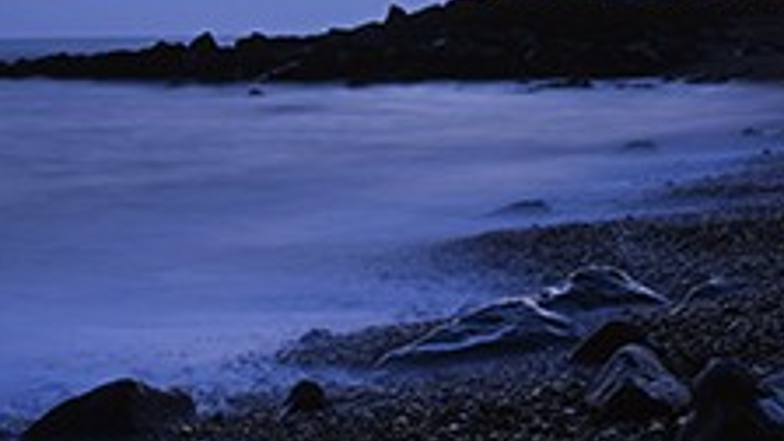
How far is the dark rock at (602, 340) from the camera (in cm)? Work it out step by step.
Edge pixels: (570, 363), (639, 324)
True span ≈ 36.3 cm
Apparent span = sqrt((639 - 570)^2 + (363 - 324)^2) = 79 px
Focal length ≈ 1450 px
Depth = focal length * true span / apparent span = 1450 * 36.3 / 79 = 666.3 cm
